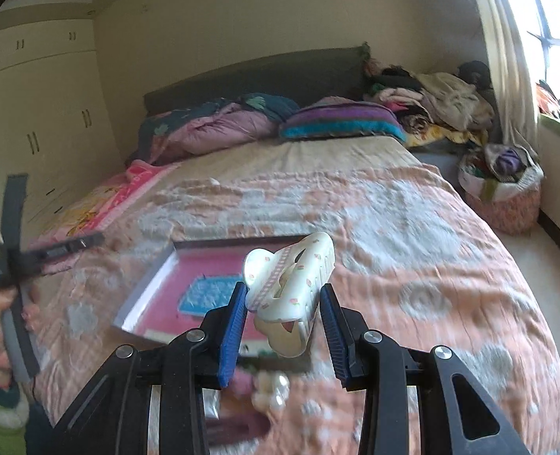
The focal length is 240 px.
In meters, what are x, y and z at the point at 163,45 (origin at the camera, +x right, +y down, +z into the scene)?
(-1.217, -1.893, 1.761)

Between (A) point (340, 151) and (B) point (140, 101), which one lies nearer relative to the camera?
(A) point (340, 151)

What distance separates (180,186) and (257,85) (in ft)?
4.646

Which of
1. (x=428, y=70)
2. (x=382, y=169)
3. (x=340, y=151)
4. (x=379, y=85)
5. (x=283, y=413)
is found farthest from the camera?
(x=428, y=70)

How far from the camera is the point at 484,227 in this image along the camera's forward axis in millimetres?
363

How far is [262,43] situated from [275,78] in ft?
1.467

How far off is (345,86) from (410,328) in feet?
6.376

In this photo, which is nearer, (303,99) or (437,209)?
(437,209)

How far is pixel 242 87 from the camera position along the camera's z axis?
1.819 meters

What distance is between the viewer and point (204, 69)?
1907 mm

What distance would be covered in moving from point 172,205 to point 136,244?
20.4 cm

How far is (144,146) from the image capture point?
129.5cm

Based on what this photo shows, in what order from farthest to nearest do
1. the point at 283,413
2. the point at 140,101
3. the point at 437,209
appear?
the point at 140,101, the point at 437,209, the point at 283,413

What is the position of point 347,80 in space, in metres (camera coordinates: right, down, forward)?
(0.545, -1.201, 1.650)

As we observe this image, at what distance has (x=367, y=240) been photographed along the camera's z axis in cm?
41.9

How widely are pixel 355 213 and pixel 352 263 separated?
0.168 m

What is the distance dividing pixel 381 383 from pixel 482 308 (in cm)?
31.9

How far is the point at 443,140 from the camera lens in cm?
123.0

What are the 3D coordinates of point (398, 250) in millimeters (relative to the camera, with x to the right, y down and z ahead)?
(203, 40, 380)

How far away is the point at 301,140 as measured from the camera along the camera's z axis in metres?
1.165

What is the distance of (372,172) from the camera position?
25.72 inches

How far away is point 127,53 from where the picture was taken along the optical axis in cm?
177.6

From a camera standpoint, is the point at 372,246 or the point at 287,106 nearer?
the point at 372,246
